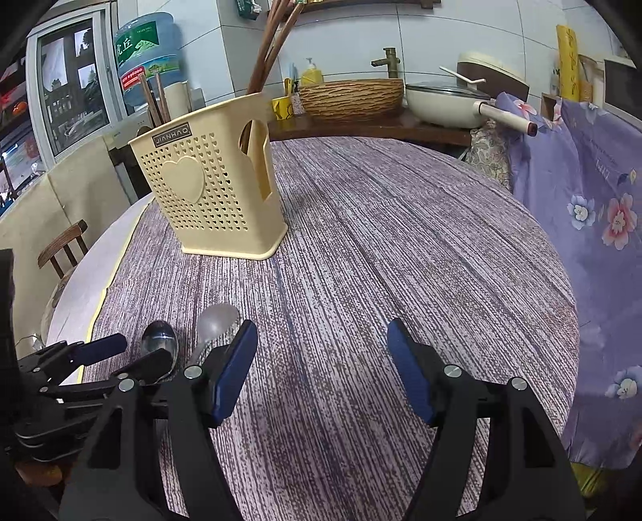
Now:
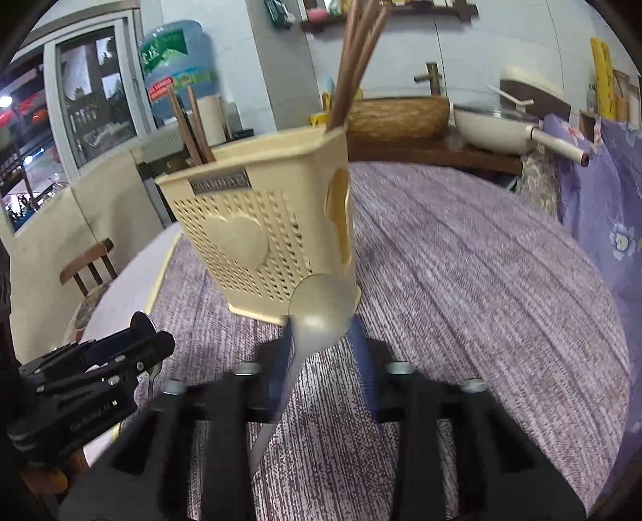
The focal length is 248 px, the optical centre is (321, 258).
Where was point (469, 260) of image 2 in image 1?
[390, 202]
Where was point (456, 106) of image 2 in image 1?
[408, 86]
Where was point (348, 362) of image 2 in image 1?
[269, 277]
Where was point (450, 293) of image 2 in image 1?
[366, 226]
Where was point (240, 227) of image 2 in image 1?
[185, 166]
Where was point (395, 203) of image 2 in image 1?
[333, 165]
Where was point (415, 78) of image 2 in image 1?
[373, 62]
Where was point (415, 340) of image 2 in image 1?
[329, 258]
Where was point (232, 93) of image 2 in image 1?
[199, 80]
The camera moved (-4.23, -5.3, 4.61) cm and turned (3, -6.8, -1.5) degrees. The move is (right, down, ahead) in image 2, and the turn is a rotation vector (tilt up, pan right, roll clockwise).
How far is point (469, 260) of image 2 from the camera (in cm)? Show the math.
Match in image 1: (390, 202)
Lens distortion: too large to triangulate
Depth ≈ 23.7 cm
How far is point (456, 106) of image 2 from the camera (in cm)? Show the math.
Match in image 1: (408, 86)
Lens distortion: too large to triangulate
Depth ≈ 53.3 cm
